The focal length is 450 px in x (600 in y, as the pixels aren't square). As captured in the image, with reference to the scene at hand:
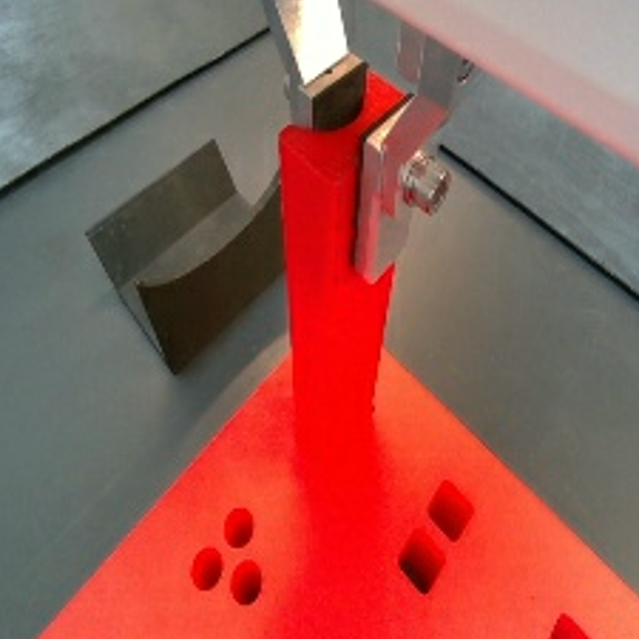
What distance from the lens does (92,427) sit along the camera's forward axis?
301 millimetres

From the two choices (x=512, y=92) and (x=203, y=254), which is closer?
(x=203, y=254)

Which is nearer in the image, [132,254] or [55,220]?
[132,254]

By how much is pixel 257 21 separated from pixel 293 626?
48.7 centimetres

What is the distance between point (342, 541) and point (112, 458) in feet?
0.538

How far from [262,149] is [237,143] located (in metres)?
0.026

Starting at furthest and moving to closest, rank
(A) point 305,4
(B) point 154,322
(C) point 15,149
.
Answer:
(C) point 15,149
(B) point 154,322
(A) point 305,4

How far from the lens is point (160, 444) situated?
0.294m

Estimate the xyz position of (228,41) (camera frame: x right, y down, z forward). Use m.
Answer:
(-0.103, -0.237, 0.502)

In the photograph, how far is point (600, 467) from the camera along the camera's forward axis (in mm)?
282

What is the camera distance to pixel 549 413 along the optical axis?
0.983ft

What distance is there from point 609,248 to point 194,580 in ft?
1.134

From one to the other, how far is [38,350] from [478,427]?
318 millimetres

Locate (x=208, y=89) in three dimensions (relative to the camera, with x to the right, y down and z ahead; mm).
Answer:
(-118, -185, 475)

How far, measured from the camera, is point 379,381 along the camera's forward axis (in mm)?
257

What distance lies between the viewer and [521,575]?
209mm

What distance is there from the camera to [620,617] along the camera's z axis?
0.199m

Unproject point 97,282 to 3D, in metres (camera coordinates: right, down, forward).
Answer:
(-0.178, -0.022, 0.357)

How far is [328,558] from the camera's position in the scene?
21.5 cm

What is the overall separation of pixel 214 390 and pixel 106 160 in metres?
0.229

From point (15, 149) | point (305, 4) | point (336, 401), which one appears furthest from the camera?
point (15, 149)

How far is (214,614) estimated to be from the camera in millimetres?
203

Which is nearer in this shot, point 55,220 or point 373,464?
point 373,464
